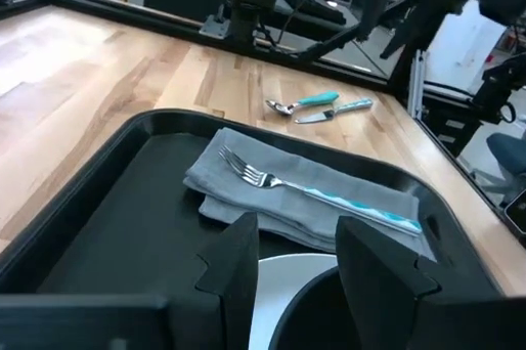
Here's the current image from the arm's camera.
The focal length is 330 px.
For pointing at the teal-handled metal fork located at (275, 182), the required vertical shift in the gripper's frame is down.
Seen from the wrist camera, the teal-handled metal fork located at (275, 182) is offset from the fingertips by 0.3 centimetres to the left.
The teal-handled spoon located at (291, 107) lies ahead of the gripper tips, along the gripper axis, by 42.6 centimetres.
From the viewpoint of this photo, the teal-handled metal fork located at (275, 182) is 33.8 centimetres away.
